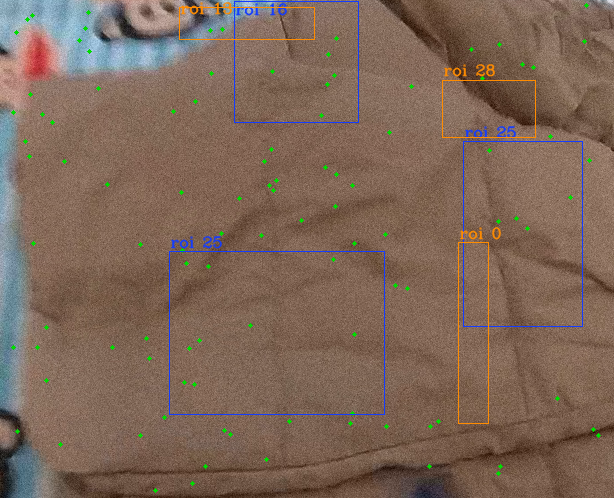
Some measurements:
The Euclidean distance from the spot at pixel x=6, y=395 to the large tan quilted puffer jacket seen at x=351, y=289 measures 5.4 inches.
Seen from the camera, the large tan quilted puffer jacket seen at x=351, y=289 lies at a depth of 7.7 inches.
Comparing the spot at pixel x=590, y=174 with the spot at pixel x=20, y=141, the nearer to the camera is the spot at pixel x=20, y=141.
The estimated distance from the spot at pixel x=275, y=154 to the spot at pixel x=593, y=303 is 6.1 inches.
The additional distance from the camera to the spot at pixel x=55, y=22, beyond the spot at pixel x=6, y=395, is 3.6 inches.
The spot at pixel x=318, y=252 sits 7.8 inches from the camera.
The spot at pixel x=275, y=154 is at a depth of 8.1 inches.
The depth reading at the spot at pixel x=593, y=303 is 8.9 inches.
